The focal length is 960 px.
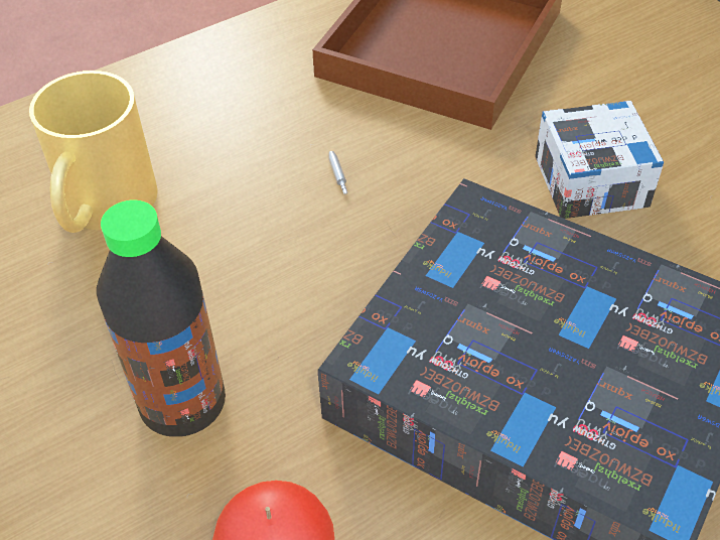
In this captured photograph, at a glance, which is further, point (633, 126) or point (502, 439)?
point (633, 126)

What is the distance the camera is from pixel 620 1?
942mm

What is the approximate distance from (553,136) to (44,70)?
66.25 inches

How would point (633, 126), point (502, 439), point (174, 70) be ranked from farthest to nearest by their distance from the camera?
point (174, 70), point (633, 126), point (502, 439)

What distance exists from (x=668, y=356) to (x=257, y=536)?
0.275 meters

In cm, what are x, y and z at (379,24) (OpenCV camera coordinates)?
(1.8, -23.4, 91.8)

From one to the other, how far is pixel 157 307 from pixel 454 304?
0.196 meters

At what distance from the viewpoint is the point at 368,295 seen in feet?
2.326

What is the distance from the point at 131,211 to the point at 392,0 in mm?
505

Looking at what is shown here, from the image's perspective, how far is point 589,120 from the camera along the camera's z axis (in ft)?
2.475

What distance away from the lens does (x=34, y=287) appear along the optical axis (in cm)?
72.0

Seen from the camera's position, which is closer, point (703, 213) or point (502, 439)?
point (502, 439)

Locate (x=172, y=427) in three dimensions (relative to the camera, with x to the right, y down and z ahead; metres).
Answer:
(-0.122, 0.102, 0.626)

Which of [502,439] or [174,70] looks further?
[174,70]

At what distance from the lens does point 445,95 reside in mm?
819

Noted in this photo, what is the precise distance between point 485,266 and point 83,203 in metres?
0.312

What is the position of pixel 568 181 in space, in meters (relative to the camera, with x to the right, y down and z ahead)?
(0.157, -0.066, 0.723)

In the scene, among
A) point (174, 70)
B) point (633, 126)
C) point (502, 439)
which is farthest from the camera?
point (174, 70)

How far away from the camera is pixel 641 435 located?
1.844 ft

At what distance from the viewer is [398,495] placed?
60.5cm

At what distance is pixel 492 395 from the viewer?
22.92 inches

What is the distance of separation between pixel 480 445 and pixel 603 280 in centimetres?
15.4

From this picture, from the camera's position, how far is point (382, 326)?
2.025 ft
